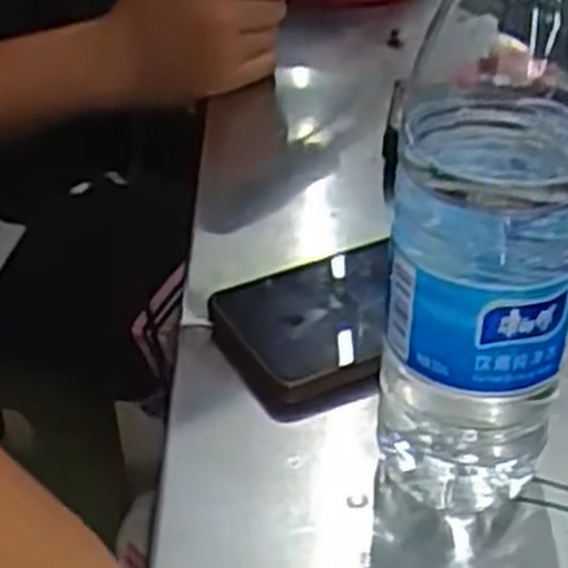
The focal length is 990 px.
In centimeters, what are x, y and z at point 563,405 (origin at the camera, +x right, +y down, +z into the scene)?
(13.5, 5.9, 47.3)

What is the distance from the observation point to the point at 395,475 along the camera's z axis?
0.377 m

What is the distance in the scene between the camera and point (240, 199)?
2.485ft

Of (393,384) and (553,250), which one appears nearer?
(553,250)

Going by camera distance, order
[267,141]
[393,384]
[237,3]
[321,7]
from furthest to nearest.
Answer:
1. [321,7]
2. [267,141]
3. [237,3]
4. [393,384]

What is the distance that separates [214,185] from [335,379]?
37.1 cm

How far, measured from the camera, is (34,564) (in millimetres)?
296

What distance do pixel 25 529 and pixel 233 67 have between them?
424 mm

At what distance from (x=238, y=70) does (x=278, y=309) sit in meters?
0.257

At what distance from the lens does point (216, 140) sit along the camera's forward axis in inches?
28.93

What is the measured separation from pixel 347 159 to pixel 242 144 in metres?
0.101

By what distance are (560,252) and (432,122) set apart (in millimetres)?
58

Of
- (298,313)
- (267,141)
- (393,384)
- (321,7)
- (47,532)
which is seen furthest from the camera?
(321,7)

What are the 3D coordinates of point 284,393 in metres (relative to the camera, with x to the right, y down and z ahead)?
(0.000, 0.047, 0.417)

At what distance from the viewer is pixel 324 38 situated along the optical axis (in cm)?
83.7

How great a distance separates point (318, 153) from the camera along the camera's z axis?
0.715 m

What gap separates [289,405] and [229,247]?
0.371 metres

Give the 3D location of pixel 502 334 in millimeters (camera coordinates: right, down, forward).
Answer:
(69, 16, 311)

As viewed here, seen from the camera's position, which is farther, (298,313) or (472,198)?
(298,313)

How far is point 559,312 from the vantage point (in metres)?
0.315

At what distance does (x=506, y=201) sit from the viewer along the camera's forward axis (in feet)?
1.012

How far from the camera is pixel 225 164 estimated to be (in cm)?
74.8

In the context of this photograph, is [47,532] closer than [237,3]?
Yes
